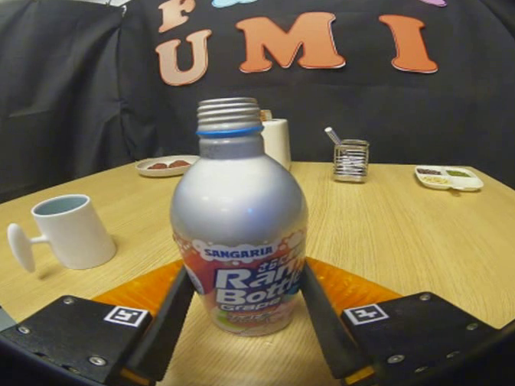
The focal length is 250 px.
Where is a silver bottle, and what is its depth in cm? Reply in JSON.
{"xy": [239, 219], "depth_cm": 9.4}
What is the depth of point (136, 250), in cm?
28.6
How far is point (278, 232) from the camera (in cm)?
9.8
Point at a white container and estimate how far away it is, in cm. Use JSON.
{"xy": [278, 142], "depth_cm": 54.7}
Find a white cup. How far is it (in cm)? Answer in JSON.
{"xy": [72, 230], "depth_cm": 22.4}
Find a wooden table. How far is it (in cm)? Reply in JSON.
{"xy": [431, 241], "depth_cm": 23.0}
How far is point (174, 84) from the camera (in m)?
0.946
